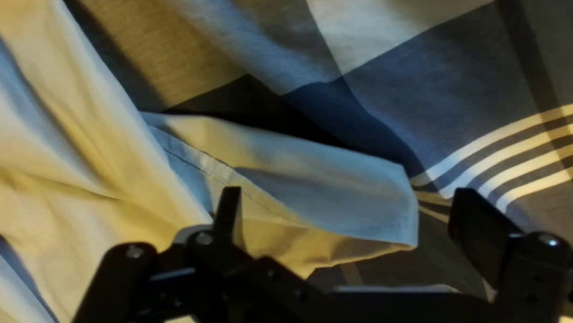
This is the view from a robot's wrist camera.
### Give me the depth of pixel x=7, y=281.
I'd say 267 mm.

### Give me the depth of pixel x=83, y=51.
I'd say 197 mm.

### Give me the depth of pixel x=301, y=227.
I'd say 187 mm.

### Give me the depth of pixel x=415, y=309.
I'd say 91 mm.

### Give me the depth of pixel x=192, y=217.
I'd say 215 mm.

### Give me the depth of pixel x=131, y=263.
I'd say 101 mm.

